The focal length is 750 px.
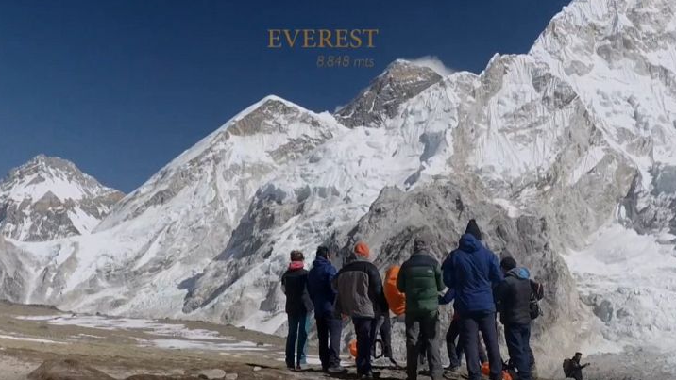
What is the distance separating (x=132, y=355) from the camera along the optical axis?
17.8m

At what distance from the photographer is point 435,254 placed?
54.3 metres

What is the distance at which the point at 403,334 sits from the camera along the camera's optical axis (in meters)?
41.9

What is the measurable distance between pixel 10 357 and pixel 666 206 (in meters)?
69.3

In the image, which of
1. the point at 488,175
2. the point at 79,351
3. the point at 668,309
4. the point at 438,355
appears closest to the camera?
the point at 438,355

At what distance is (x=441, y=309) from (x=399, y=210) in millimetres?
18856

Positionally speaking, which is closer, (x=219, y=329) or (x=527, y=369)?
(x=527, y=369)

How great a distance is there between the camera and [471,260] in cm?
1127

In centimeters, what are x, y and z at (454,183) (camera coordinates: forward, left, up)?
(6890, -1065, 60)

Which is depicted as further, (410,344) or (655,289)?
(655,289)

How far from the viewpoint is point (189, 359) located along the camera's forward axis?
53.9 feet

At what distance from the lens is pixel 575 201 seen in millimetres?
77661

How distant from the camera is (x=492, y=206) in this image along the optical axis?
66707 mm

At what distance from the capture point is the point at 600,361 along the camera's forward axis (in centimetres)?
4773

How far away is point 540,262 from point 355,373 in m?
48.2

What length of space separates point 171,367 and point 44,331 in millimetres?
23394

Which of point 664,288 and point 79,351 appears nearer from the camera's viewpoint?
point 79,351

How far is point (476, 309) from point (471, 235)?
45.3 inches

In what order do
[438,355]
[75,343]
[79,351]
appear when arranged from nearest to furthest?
1. [438,355]
2. [79,351]
3. [75,343]

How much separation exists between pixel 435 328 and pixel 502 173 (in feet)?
229

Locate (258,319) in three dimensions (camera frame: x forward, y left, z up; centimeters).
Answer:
(6675, 710, -1151)

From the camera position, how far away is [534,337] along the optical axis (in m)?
51.0

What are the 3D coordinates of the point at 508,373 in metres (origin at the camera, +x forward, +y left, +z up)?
(14.43, -3.26, -3.52)
